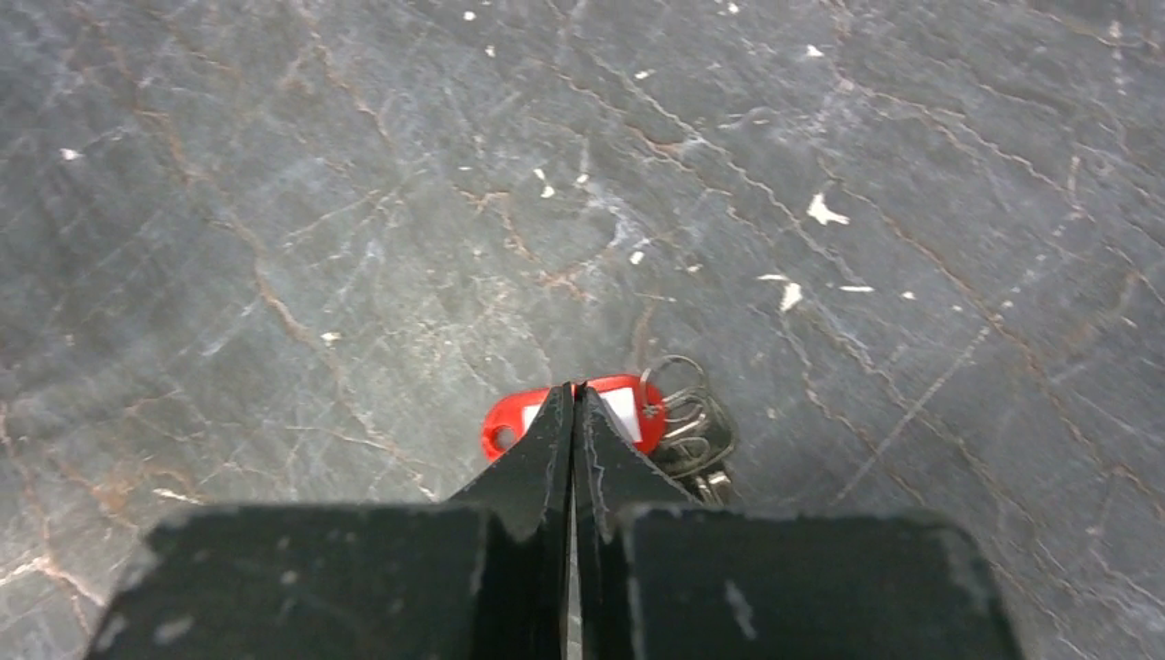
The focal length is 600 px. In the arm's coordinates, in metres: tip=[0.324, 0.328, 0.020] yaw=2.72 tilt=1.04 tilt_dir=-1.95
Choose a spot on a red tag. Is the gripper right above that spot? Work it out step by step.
Red tag: at (628, 398)
Spot straight below the gripper: (576, 400)
Error right in the image ~ 0.014 m
Error up in the image ~ 0.001 m
Image right, in the arm's axes = (cos(yaw), sin(yaw)) = (cos(2.72), sin(2.72)) = (-0.912, 0.409)
Image up, in the arm's axes = (-sin(yaw), cos(yaw)) = (-0.409, -0.912)
Move = error right * image right + error up * image up = 0.014 * (-0.912, 0.409) + 0.001 * (-0.409, -0.912) = (-0.013, 0.005) m
New position = tip + move = (0.324, 0.328) + (-0.013, 0.005) = (0.311, 0.333) m
Distance to move = sqrt((-0.013)**2 + 0.005**2) = 0.014 m
Lined up (within 0.02 m)? 0.014 < 0.02, so yes
